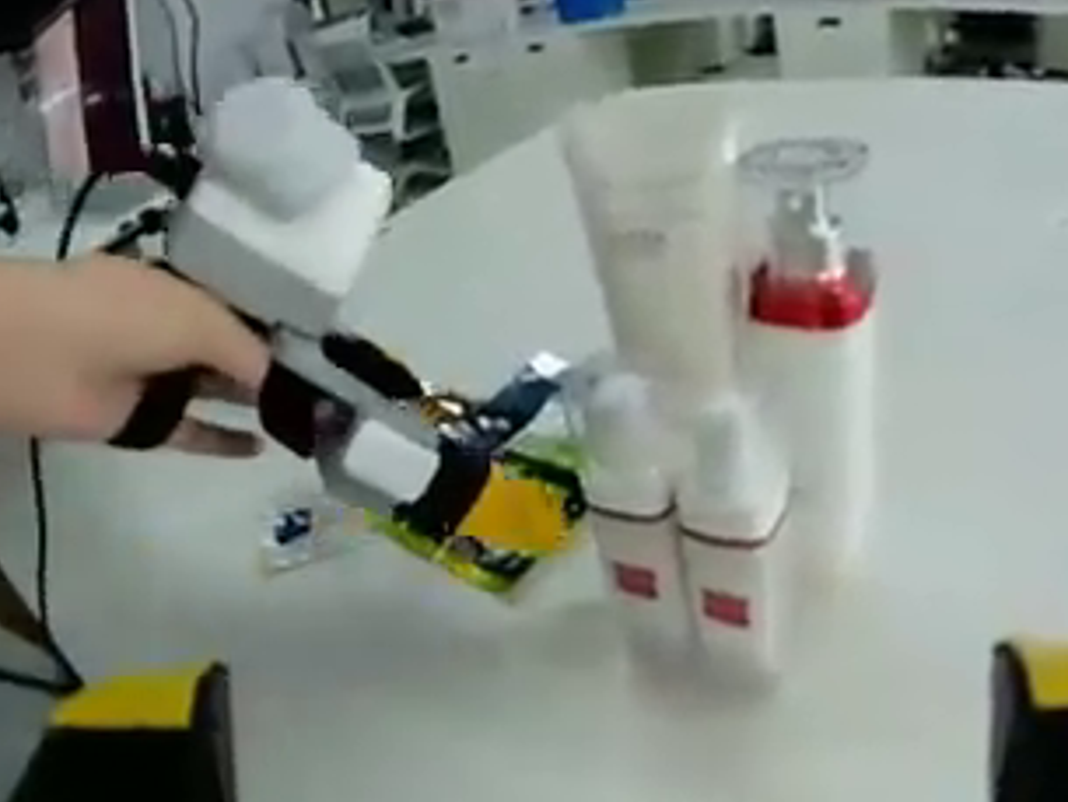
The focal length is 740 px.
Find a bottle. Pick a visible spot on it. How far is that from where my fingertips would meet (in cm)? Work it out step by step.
Where the fingertips would meet: at (671, 634), depth ≈ 12.8 cm
Bottle: at (737, 478), depth ≈ 18.8 cm
Forward = object depth - fingertip depth = 18.8 - 12.8 = 6.0 cm
Right of the fingertips ≈ 2.2 cm
Down from the fingertips ≈ -1.8 cm
Straight-line distance = sqrt(forward^2 + right^2 + down^2) = sqrt(6.0^2 + 2.2^2 + (-1.8)^2) = 6.6 cm
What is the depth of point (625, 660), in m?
0.258
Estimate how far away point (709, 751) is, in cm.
21.6
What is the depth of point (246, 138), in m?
0.205
